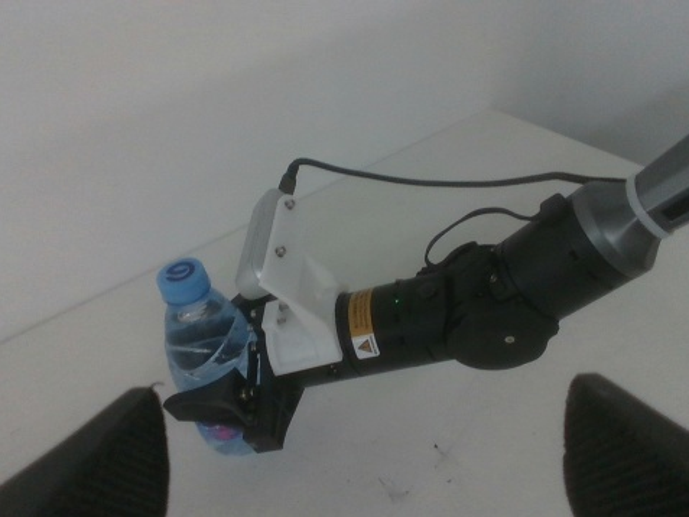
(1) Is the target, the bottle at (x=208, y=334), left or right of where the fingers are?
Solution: From what I can see, left.
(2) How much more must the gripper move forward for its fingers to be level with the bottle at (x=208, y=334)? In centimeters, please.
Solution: Approx. 27.1 centimeters.
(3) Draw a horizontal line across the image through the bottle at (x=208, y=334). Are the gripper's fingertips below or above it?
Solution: In the image, the gripper's fingertips are below the bottle at (x=208, y=334).
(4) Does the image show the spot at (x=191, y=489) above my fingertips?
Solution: No.
